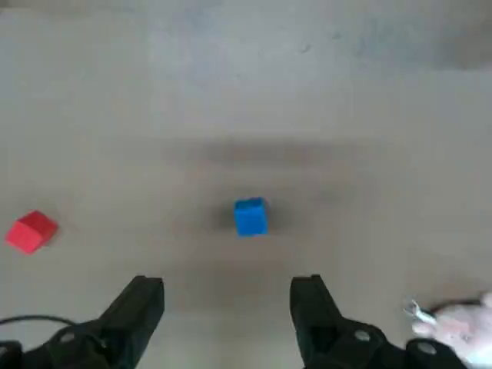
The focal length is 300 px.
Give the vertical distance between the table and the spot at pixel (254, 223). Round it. It's 3 cm up.
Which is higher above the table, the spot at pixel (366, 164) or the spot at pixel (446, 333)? The spot at pixel (446, 333) is higher.
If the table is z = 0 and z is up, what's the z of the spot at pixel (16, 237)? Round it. It's 4 cm up.
